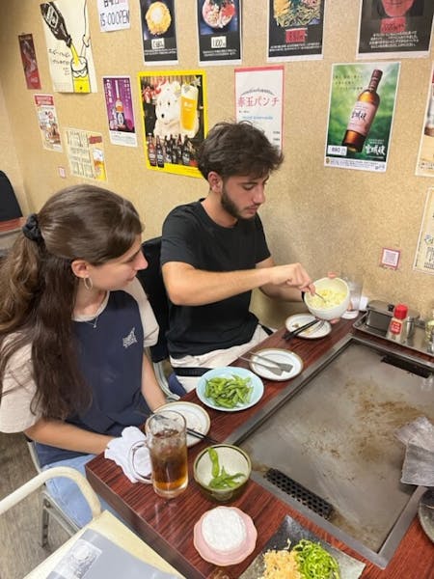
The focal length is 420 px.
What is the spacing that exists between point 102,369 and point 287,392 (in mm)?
499

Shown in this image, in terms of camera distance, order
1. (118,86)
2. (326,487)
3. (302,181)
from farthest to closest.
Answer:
(118,86)
(302,181)
(326,487)

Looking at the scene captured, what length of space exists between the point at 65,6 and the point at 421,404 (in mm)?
2455

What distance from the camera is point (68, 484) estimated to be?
1124mm

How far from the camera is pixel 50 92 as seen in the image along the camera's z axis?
2.60 metres

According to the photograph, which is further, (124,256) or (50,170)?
(50,170)

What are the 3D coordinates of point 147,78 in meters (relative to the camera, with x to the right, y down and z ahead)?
(-0.32, -0.95, 1.91)

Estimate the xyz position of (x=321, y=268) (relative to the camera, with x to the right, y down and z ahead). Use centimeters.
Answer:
(40, -8, 160)

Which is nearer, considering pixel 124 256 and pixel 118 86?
pixel 124 256

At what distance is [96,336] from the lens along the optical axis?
1.13m

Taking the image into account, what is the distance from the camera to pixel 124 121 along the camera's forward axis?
2.13 m

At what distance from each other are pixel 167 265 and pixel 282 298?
1.65ft

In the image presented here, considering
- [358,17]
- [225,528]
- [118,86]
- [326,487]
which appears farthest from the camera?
[118,86]

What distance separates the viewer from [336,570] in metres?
0.64

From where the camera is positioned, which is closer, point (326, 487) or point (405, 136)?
point (326, 487)

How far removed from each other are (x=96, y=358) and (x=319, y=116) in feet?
3.44

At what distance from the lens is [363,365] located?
1.20 metres

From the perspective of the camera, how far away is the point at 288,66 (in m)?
1.42

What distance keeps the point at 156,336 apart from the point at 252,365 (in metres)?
0.34

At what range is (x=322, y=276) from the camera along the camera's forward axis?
63.2 inches

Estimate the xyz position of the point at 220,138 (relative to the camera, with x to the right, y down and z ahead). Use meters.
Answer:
(0.01, -0.48, 1.35)

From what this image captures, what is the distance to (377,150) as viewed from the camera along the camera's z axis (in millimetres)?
1310

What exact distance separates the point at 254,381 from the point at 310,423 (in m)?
0.17
